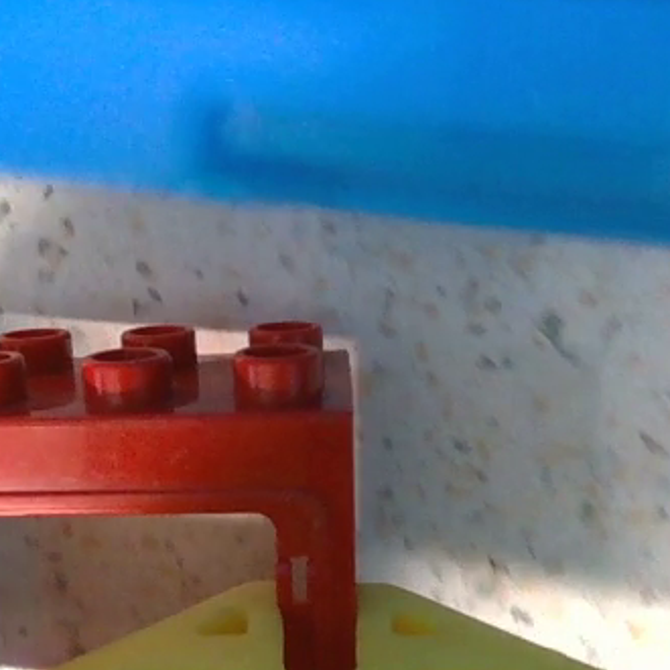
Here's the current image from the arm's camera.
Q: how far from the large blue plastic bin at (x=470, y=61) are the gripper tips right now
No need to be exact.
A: 7 centimeters
